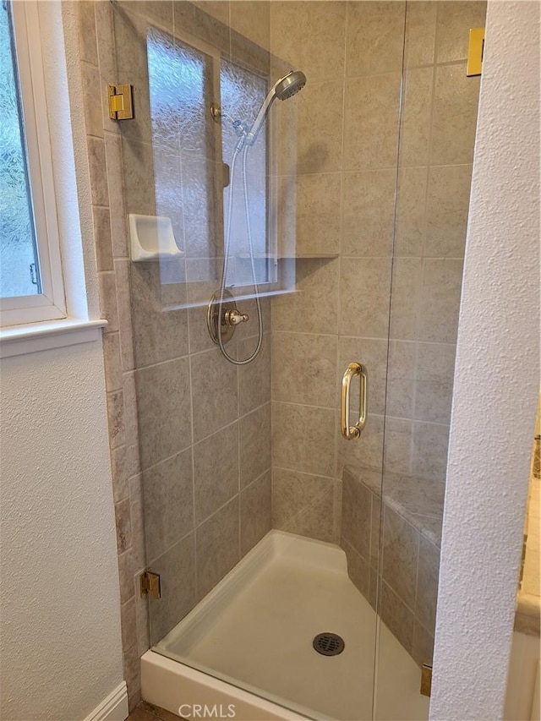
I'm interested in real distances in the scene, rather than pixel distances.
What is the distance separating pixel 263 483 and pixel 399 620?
769 millimetres

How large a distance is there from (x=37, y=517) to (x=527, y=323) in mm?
1192

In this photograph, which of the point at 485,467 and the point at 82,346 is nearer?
the point at 485,467

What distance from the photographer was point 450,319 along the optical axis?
1468mm

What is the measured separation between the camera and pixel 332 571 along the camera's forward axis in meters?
2.07

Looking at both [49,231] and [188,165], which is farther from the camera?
[188,165]

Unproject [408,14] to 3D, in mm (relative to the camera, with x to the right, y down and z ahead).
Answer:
(445, -1113, 1646)

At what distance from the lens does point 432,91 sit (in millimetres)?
1543

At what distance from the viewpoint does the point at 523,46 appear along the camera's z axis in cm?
47

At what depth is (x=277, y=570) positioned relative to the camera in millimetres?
2113

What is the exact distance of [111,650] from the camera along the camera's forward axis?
4.97 feet

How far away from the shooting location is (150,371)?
1568mm

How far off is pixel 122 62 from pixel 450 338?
3.89 ft

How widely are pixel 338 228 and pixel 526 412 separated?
1545 mm

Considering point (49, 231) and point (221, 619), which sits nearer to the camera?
point (49, 231)

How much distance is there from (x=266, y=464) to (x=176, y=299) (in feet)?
2.94

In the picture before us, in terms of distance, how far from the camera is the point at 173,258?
1.60m

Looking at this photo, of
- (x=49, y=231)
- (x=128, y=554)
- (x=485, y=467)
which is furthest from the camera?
(x=128, y=554)

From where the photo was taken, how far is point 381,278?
1913 millimetres

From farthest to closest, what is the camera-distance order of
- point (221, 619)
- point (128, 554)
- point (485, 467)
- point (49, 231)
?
point (221, 619) → point (128, 554) → point (49, 231) → point (485, 467)

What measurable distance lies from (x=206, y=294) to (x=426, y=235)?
28.9 inches

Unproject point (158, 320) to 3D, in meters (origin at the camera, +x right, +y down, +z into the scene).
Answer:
(-0.35, -0.12, 1.58)

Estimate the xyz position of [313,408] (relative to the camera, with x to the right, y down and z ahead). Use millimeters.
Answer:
(178, 201, 2133)
